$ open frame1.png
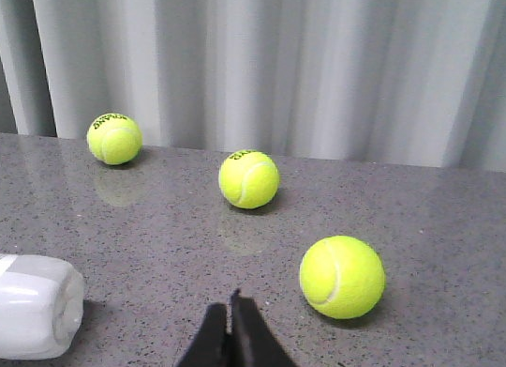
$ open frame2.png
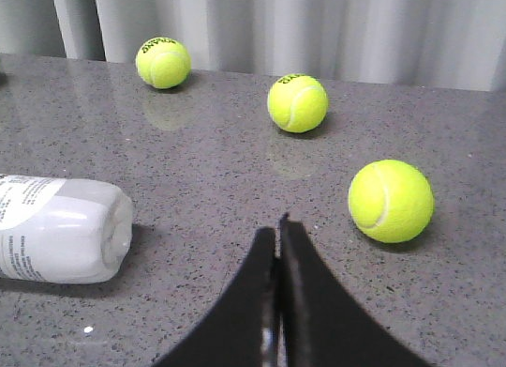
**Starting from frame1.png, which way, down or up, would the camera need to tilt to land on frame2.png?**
down

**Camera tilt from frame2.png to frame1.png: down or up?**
up

